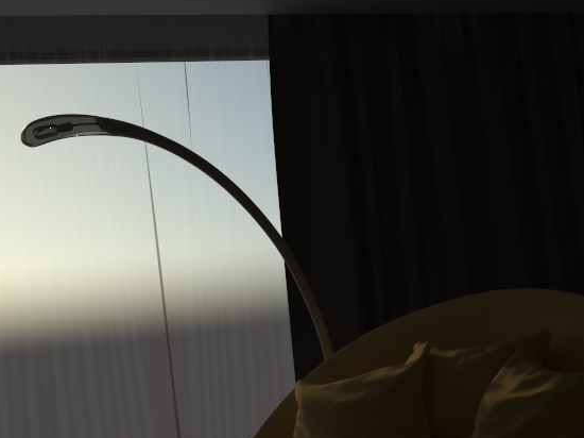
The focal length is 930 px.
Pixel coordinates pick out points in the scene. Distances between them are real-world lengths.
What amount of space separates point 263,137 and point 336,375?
1.86 metres

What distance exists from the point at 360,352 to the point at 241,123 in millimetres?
1869

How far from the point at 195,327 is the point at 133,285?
0.39 meters

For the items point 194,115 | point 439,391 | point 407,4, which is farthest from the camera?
point 194,115

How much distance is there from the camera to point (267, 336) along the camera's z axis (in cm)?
499

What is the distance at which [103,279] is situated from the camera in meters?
4.84

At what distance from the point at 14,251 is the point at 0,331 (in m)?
0.40

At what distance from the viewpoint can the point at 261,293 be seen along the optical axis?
5016mm

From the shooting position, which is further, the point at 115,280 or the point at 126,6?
the point at 115,280

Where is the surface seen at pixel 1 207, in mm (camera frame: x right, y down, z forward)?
(-1436, -49, 4801)

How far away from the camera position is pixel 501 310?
344 centimetres

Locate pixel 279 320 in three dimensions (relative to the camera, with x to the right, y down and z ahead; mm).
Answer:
(-65, 550, 5060)

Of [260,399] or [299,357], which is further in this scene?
[260,399]

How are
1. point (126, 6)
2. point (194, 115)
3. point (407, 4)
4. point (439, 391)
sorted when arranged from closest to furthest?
1. point (439, 391)
2. point (126, 6)
3. point (407, 4)
4. point (194, 115)

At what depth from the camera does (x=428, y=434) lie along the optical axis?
3100 millimetres

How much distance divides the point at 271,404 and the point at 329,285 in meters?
0.73

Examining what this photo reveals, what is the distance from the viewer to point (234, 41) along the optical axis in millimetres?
5181

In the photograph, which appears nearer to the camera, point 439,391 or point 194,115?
point 439,391

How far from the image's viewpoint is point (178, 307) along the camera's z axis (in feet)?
16.2

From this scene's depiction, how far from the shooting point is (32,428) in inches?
183

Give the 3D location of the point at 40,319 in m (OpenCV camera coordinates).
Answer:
(-1.24, 0.50, 4.74)

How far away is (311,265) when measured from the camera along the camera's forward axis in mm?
4774

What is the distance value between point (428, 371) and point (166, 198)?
7.09 feet
